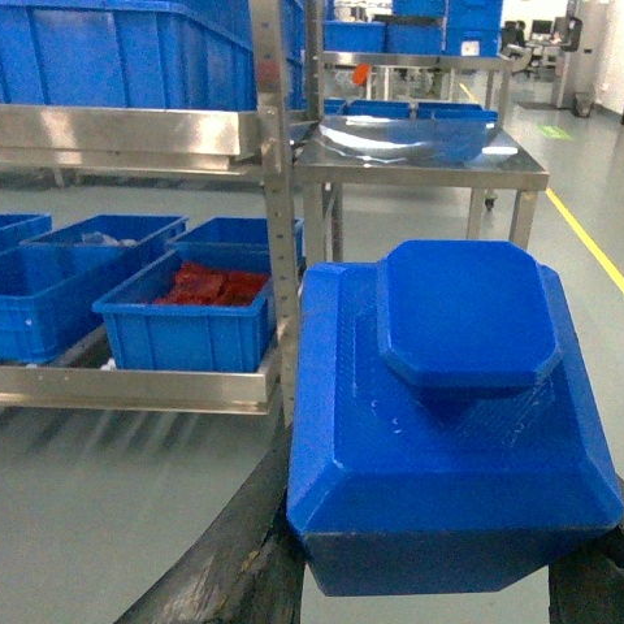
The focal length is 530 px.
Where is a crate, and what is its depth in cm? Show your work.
Location: (152, 337)
Endpoints: (95, 310), (272, 310)
Size in pixels = 272 - 95 = 177 px
Real size ~ 36.7 cm
Depth = focal length * real size / size in pixels = 530 * 36.7 / 177 = 109.9 cm
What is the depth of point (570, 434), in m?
0.068
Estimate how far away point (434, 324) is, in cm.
6.5
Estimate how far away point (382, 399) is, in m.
0.070
